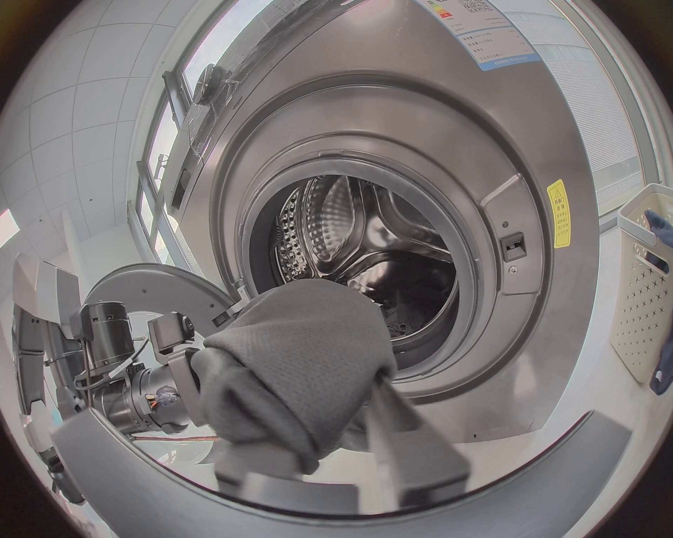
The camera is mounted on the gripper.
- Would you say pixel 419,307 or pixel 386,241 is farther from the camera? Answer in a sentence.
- Pixel 386,241 is farther.
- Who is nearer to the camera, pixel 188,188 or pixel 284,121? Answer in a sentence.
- It's pixel 284,121.
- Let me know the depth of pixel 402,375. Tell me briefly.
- Roughly 9.2 inches from the viewpoint.
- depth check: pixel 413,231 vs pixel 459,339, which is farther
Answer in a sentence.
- I think pixel 413,231.
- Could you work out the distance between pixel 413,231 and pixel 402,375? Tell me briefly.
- About 12.5 inches apart.
